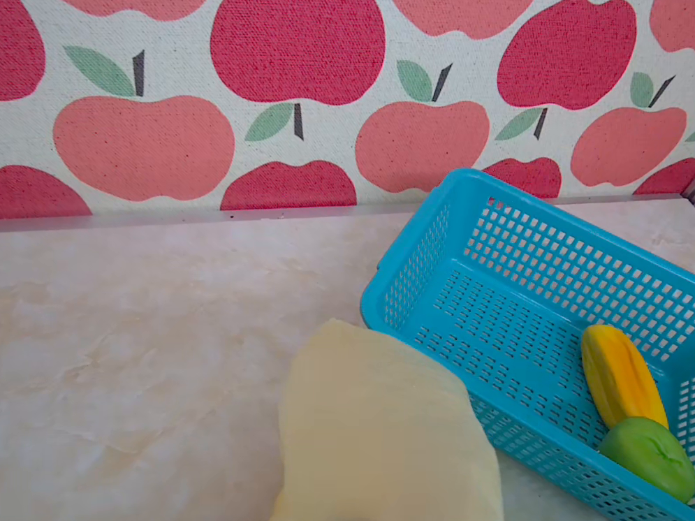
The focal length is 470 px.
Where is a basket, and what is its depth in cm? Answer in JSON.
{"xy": [496, 276], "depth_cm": 58.3}
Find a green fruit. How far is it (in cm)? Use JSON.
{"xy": [640, 445], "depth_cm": 40.0}
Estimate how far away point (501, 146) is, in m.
0.658
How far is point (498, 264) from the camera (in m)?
0.576
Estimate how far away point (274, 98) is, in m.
0.531
